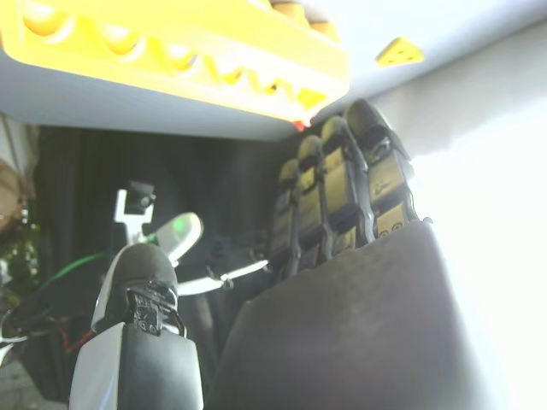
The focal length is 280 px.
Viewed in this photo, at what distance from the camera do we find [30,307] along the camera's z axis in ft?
1.206

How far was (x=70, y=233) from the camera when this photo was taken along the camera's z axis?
2.994 ft

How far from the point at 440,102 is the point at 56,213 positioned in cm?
113.3

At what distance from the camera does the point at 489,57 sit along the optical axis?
322mm

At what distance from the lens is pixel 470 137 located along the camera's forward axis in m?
0.339

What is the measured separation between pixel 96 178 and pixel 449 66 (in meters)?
1.014

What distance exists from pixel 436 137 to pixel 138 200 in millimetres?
413

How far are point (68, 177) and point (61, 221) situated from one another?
0.150 m

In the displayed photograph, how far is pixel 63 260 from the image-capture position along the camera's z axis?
903 mm

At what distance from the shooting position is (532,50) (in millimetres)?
284

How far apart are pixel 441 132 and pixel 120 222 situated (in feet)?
1.451

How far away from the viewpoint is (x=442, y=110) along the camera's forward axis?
1.234ft

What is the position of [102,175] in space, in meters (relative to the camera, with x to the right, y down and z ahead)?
(-0.618, -0.139, 0.915)

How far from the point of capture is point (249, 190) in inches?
31.99

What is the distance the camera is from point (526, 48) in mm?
288

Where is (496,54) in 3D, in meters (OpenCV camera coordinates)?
(0.232, -0.188, 0.315)

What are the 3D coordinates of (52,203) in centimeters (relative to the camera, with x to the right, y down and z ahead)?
(-80.3, -4.8, 93.0)
